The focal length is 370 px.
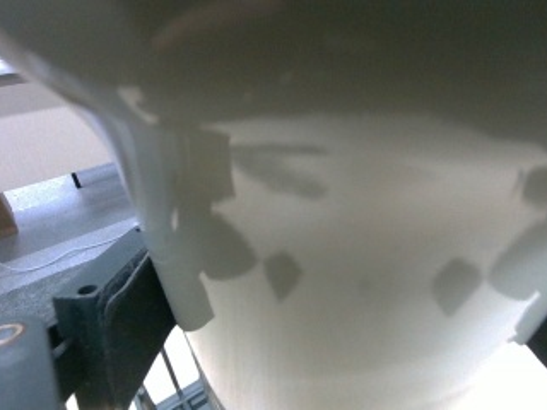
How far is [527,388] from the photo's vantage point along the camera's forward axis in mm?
255

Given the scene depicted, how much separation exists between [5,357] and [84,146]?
5.144 ft

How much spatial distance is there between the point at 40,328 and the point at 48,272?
5.356 ft

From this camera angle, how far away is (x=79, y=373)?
0.069 meters

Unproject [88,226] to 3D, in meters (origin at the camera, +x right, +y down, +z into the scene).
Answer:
(-0.819, 0.095, 1.721)

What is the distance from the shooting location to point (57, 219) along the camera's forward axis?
1796 millimetres

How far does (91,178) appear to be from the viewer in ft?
6.969

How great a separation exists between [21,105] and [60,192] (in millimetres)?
819

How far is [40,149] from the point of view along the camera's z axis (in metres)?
1.376

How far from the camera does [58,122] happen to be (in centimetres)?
137.2

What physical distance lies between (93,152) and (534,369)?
5.067ft

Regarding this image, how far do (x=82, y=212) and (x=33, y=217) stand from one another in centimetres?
21.9

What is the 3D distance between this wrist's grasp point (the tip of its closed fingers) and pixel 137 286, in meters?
0.060

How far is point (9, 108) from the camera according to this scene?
1277 mm

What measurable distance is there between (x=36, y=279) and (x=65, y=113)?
618 millimetres

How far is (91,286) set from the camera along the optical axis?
6.9 cm

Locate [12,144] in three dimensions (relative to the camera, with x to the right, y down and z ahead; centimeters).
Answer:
(-87.4, -20.5, 132.4)

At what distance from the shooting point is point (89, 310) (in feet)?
0.216

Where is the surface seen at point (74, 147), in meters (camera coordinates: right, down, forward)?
(-0.733, -0.212, 1.439)

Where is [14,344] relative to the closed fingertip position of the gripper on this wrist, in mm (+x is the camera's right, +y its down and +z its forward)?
(-60, 14, -51)
